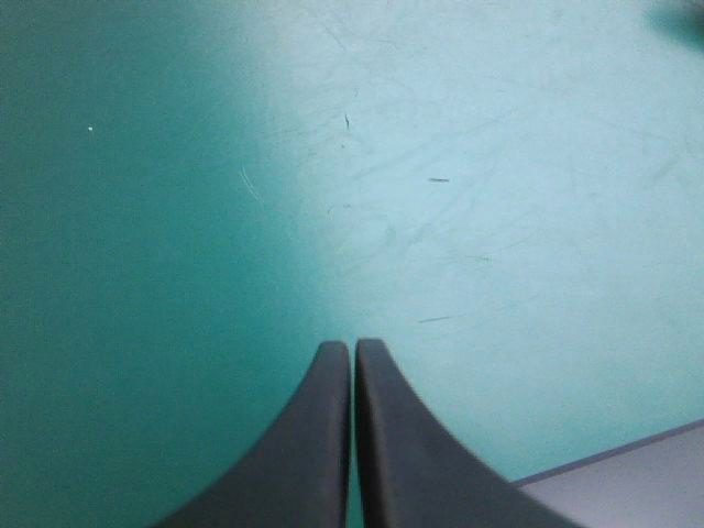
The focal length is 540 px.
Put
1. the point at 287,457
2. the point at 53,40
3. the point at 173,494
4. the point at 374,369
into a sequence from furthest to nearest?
the point at 53,40 → the point at 173,494 → the point at 374,369 → the point at 287,457

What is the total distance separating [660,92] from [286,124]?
6.87 inches

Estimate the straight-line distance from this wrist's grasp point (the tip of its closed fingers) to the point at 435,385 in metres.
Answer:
0.115

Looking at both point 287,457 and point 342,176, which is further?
point 342,176

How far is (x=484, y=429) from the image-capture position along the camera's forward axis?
22.0 cm

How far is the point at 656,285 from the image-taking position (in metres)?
0.232

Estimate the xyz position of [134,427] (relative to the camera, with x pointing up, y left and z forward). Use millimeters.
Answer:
(-78, 87, 225)

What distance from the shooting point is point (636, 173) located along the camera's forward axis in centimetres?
24.5

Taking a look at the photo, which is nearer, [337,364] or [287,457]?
[287,457]

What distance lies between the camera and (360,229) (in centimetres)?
24.4

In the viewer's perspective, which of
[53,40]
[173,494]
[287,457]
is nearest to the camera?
[287,457]

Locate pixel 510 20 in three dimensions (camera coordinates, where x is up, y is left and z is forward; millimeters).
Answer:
(106, -80, 268)

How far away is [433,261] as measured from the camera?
9.41 inches

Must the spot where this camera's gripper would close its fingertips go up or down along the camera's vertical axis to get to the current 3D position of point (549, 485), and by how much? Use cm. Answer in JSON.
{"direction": "down", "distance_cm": 6.5}

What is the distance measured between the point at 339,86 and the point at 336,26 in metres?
0.033

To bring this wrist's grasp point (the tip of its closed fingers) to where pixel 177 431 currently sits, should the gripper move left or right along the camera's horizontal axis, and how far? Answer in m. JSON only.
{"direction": "left", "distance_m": 0.071}

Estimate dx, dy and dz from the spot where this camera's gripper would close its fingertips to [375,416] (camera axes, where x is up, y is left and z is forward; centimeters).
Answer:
(0.4, -0.3, -3.5)

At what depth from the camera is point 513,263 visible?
0.237 meters

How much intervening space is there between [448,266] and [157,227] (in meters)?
0.131

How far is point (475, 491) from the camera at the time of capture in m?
0.065

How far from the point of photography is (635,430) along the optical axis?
0.714 feet

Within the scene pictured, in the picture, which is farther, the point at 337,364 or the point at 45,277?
the point at 45,277

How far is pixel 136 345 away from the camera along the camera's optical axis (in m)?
0.234

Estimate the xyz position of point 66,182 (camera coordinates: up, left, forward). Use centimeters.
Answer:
(2.5, 13.0, 25.4)

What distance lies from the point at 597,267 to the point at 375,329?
9.9 centimetres

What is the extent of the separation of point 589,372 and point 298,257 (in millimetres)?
130

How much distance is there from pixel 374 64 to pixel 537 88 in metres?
0.078
